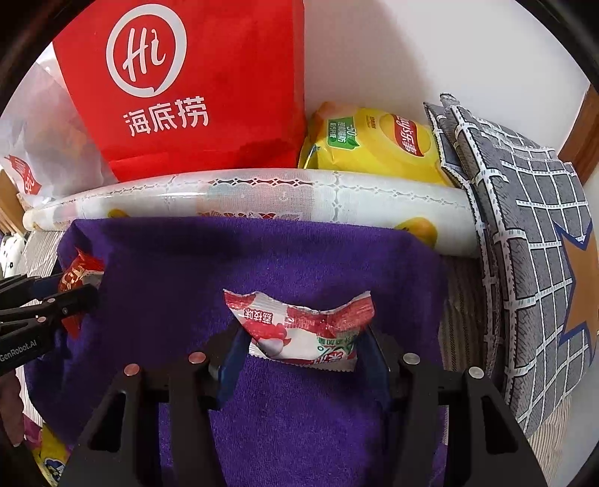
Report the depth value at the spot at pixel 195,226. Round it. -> Maybe 15 centimeters.
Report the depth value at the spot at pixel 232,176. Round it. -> Maybe 15 centimeters.
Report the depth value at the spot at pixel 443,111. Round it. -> Maybe 18 centimeters.
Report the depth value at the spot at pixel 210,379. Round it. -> Maybe 7 centimeters.
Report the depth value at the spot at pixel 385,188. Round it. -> Maybe 15 centimeters.
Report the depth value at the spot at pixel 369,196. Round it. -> Maybe 15 centimeters.
